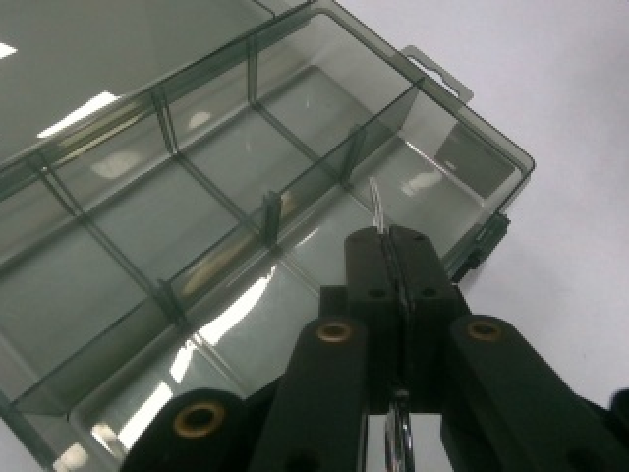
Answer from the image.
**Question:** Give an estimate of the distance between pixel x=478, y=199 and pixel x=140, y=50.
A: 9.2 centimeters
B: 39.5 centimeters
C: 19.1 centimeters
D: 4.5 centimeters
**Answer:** C

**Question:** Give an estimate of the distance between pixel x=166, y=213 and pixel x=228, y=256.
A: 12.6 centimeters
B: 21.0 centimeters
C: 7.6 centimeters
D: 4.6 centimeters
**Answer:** D

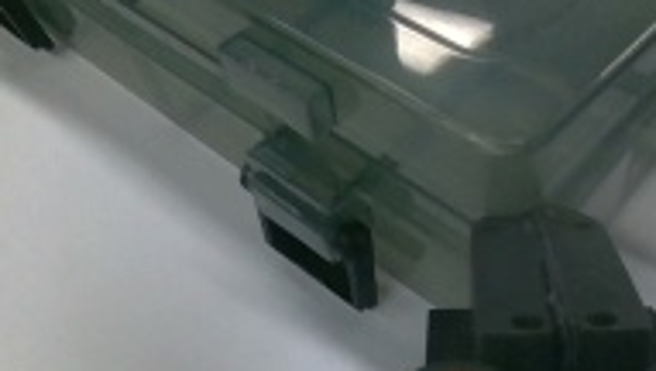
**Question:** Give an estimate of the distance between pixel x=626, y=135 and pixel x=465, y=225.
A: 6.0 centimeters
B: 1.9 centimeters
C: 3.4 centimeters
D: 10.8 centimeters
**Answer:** C

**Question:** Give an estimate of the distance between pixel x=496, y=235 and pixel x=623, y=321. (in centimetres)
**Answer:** 2.1 centimeters

